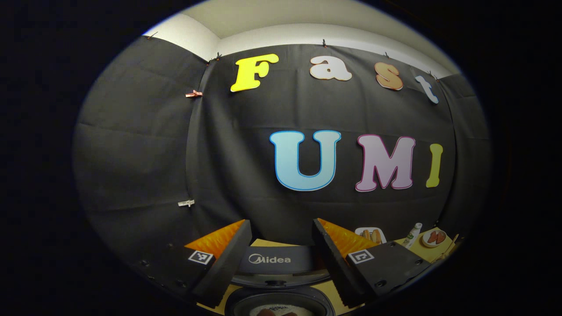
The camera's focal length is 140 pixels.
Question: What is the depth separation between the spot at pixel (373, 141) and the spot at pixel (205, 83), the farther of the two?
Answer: Approximately 15.6cm

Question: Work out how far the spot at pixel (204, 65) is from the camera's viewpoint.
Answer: Approximately 70.2cm

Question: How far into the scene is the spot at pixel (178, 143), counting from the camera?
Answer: Approximately 62.4cm

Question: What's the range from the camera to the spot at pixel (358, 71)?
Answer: Approximately 55.9cm

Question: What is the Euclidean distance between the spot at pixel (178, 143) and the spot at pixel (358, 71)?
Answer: Approximately 112.2cm

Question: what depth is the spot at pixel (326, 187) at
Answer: Approximately 61.7cm

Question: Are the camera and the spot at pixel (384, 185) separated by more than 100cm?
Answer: No

